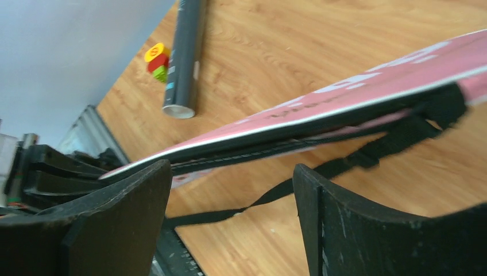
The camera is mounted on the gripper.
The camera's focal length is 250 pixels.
Query: Camera view: the black strap located at x=441, y=110 left or right of the gripper? Return JSON.
Result: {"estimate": "right"}
Query: L/R offset to the long pink fabric racket bag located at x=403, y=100 from the tips (mm)? Return JSON. Use signs: + is right.
Result: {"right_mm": 137}
Query: How far ahead, along the approach direction, is the long pink fabric racket bag from the gripper fingers (mm)? Return JSON.
Result: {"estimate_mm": 68}
Query: Project the fingertip-to-black strap located at x=441, y=110 vector onto the approach axis: how long is it (mm)? Return JSON.
Result: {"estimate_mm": 61}
